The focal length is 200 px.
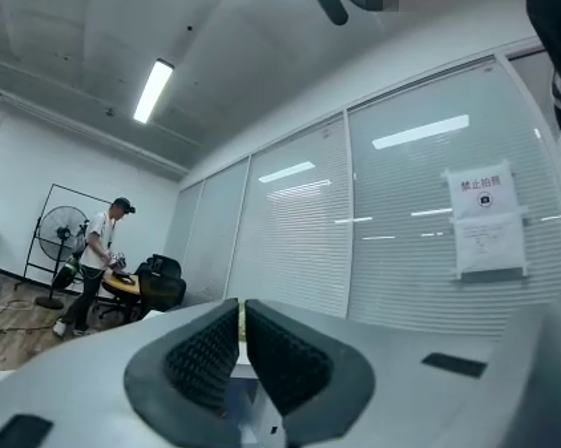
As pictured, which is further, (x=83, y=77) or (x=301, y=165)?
(x=83, y=77)

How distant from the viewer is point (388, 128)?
1.22 m

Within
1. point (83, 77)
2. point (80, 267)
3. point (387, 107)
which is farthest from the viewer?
point (83, 77)

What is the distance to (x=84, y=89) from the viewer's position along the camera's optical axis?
2314mm

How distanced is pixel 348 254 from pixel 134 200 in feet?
12.91

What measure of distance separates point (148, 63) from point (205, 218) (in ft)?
8.97

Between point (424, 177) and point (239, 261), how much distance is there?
167.6 centimetres

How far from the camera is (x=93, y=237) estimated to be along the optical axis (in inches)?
68.84

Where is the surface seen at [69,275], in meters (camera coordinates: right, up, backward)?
(-2.414, -0.723, -1.574)

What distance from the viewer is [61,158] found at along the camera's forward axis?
2216mm

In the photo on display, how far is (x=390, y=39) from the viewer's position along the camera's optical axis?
49.83 inches

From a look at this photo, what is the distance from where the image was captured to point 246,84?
260.8cm

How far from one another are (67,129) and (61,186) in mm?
1165

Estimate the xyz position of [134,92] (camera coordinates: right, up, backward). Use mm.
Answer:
(-2683, 2473, -2646)

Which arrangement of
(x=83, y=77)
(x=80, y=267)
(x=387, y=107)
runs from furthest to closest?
1. (x=83, y=77)
2. (x=80, y=267)
3. (x=387, y=107)

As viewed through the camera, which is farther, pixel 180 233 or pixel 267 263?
pixel 180 233

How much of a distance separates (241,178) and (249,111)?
3.689 ft

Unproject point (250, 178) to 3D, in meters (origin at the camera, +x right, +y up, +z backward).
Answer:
(-0.327, 0.504, -2.176)

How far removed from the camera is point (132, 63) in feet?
6.76

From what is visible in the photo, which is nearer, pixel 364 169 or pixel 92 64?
pixel 364 169

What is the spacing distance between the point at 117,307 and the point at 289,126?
12.906 feet

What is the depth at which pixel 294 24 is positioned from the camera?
167.7 centimetres

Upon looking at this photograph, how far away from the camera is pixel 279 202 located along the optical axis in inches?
70.69
